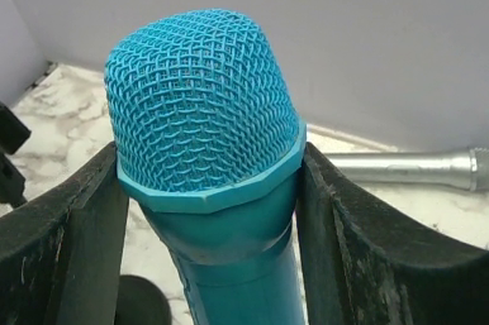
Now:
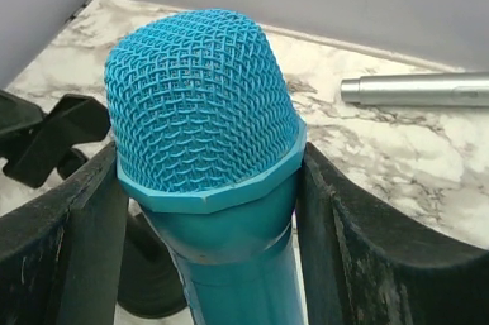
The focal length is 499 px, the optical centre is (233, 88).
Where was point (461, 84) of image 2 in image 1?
[394, 162]
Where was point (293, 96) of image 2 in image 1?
hidden
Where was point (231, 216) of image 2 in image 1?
moved
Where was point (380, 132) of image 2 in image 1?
hidden
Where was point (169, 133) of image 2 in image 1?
moved
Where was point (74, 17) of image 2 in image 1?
[35, 85]
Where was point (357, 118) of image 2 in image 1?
hidden
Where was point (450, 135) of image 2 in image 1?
hidden
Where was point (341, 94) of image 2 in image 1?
hidden
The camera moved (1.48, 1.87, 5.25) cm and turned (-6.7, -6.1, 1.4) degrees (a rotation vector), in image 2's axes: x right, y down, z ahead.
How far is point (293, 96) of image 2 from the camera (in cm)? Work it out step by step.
Match in image 1: hidden, so can't triangulate
Depth by eye ≈ 58.2 cm
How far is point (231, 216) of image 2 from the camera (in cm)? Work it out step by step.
Match in image 1: it moved, so can't triangulate
Depth by eye ≈ 11.2 cm
